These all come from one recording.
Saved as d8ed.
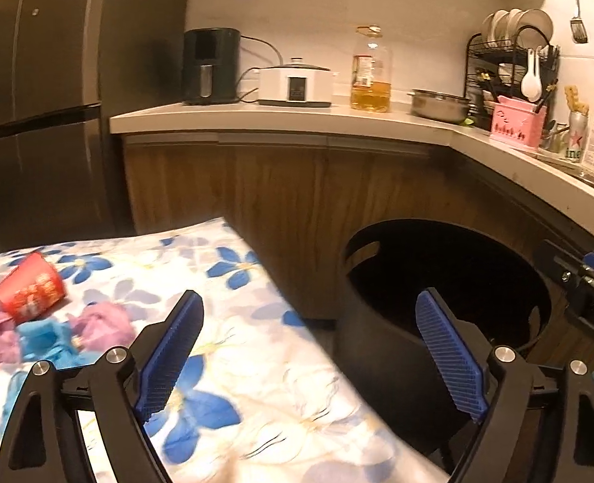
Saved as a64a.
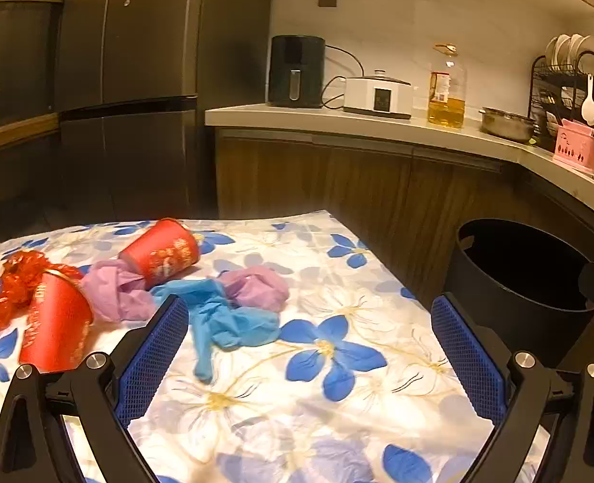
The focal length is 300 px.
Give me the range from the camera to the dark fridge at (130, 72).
27.4 in
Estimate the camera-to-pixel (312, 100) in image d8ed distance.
35.4 in
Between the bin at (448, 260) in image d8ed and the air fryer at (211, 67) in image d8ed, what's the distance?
38.3 in
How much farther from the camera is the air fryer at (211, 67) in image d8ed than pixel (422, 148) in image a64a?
5.0 in
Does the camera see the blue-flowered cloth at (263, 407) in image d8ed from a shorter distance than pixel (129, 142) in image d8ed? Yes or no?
yes
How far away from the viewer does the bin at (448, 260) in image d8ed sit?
14.0 in
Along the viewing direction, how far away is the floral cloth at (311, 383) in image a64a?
8.9 in
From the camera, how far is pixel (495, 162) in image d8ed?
19.1 in
